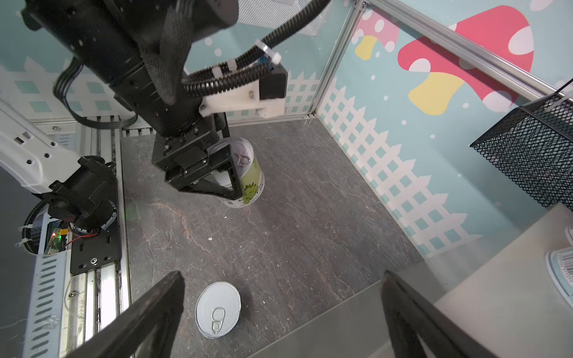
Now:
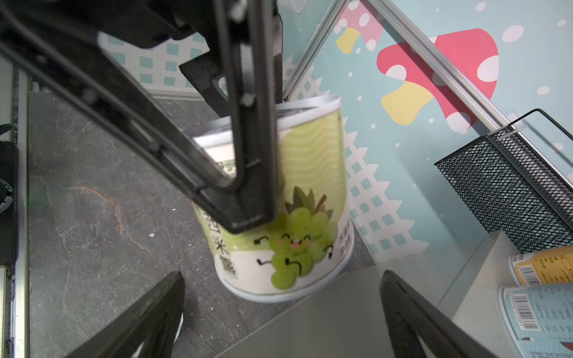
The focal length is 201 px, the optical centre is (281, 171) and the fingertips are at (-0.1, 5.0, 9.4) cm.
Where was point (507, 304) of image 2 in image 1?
[554, 264]
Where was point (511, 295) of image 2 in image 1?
[558, 255]
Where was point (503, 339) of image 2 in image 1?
[552, 297]
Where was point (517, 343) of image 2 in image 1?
[569, 300]
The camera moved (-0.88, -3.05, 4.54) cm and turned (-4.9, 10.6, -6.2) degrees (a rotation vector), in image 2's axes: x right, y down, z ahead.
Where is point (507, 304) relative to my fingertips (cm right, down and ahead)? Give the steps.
Match in image 1: (554, 264)
Lens distortion: small
Corrected for the turn = (554, 264) rotated by (4.9, -10.6, 6.2) degrees = (454, 250)
Shift in y = 250 − 304 = -54 px
Pixels from centre = 250 − 171 = 79 px
Depth = (focal length × move down − pixels from centre × move ahead) / shift = (201 × (-3.05) − 79 × 4.54) / (-54) = (-613.05 − 358.66) / (-54) = -971.71 / (-54) = 18.0 cm
Right of the camera ≈ 20.3 cm
Down from the camera ≈ 11.2 cm
From the fingertips = (right, down, depth) − fingertips = (20.3, 11.2, 18.0) − (-0.1, 5.0, 9.4) = (20.4, 6.2, 8.6) cm
If I closed now, would that point be between the fingertips? no
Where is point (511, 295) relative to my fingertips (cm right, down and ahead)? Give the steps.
Match in image 1: (558, 255)
Lens distortion: small
Corrected for the turn = (558, 255) rotated by (4.9, -10.6, 6.2) degrees = (458, 243)
Shift in x = 458 − 511 = -53 px
Pixels from centre = 458 − 281 = 177 px
Depth = (focal length × move right − pixels from centre × move ahead) / shift = (201 × (-0.88) − 177 × 4.54) / (-53) = (-176.88 − 803.58) / (-53) = -980.46 / (-53) = 18.5 cm
Right of the camera ≈ 21.2 cm
Down from the camera ≈ 10.7 cm
From the fingertips = (right, down, depth) − fingertips = (21.2, 10.7, 18.5) − (-0.1, 5.0, 9.4) = (21.3, 5.7, 9.1) cm
If I closed now, would that point be between the fingertips? no
